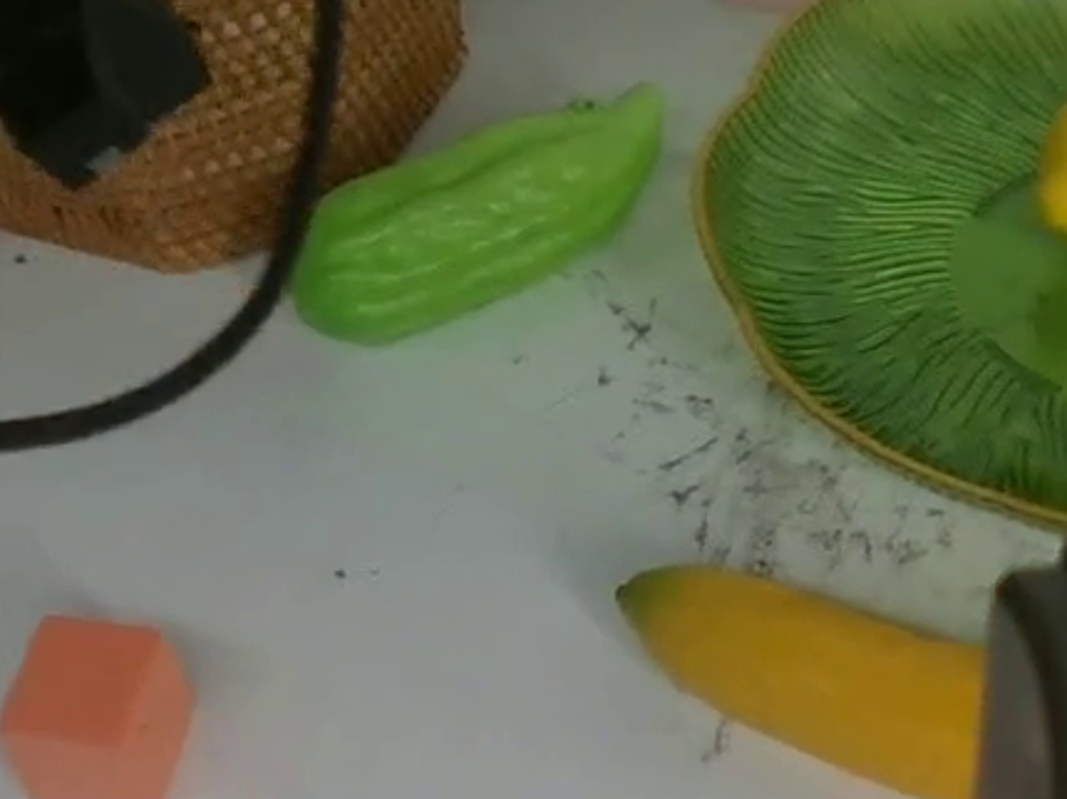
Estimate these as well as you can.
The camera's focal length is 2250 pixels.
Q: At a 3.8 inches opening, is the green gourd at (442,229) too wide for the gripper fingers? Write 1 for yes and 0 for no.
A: 0
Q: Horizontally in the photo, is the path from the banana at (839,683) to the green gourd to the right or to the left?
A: left
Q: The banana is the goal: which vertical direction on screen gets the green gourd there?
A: down
